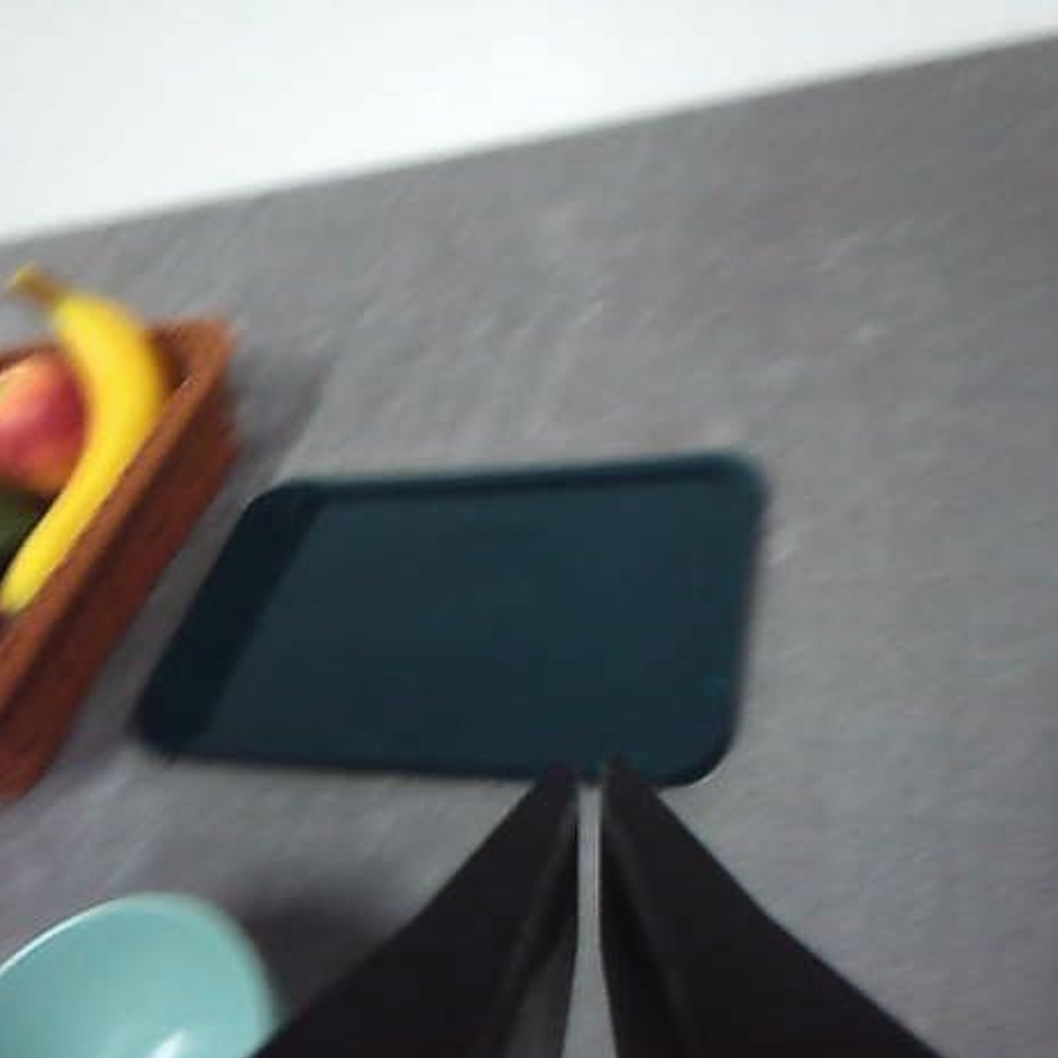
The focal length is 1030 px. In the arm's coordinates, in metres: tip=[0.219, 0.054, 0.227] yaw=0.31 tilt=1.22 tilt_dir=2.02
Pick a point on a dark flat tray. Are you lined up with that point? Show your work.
Dark flat tray: pixel (466, 617)
Where the gripper would land if lowered straight down: below the picture
Gap right in the picture ≈ -0.120 m
Gap up in the picture ≈ 0.232 m
Picture right, in the arm's axes = (cos(yaw), sin(yaw)) = (cos(0.31), sin(0.31)) = (0.952, 0.305)
Picture up, in the arm's axes = (-sin(yaw), cos(yaw)) = (-0.305, 0.952)
Move = gap right · picture right + gap up · picture up = -0.120 · (0.952, 0.305) + 0.232 · (-0.305, 0.952) = (-0.185, 0.184) m
Target = tip + move = (0.219, 0.054) + (-0.185, 0.184) = (0.034, 0.238) m
Distance to move = √((-0.185)² + 0.184²) = 0.261 m
Lined up (within 0.02 m)? 0.261 ≥ 0.02, so no
